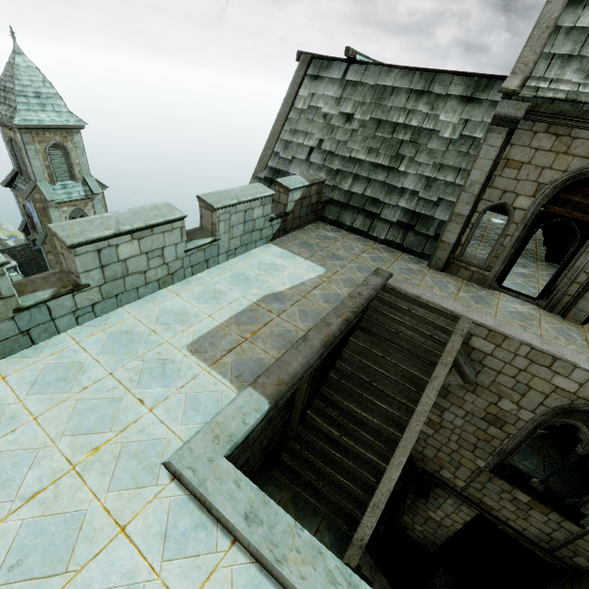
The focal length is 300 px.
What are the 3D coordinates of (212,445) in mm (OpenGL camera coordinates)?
(-1136, -2097, -4136)

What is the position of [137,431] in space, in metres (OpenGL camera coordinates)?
(-2.23, -1.95, -4.23)

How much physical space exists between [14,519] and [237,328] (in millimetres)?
3960

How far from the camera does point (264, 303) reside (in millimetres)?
7145

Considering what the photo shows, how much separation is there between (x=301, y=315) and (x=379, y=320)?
2.78 m

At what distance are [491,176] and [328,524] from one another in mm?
9749

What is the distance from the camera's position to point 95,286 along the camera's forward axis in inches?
223

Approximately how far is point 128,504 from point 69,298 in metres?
3.68

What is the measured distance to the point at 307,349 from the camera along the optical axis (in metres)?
5.95

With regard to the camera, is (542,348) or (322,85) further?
(322,85)

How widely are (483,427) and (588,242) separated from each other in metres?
5.73

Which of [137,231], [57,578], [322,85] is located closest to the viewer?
[57,578]

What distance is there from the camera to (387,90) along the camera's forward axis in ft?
38.2

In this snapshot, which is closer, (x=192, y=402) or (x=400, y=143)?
(x=192, y=402)

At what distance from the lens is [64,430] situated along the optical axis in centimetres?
412

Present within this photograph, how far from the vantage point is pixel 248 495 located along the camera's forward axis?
3699 mm

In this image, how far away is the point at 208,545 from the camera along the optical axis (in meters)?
3.32

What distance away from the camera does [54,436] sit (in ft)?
13.2

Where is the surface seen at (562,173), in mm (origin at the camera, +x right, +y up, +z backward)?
(6601, 2990, -7437)

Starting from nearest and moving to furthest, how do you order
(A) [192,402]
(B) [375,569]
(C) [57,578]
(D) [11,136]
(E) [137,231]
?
(C) [57,578]
(A) [192,402]
(E) [137,231]
(B) [375,569]
(D) [11,136]

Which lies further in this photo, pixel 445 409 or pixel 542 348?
pixel 445 409

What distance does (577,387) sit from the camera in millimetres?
7086

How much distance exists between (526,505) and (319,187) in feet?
40.0
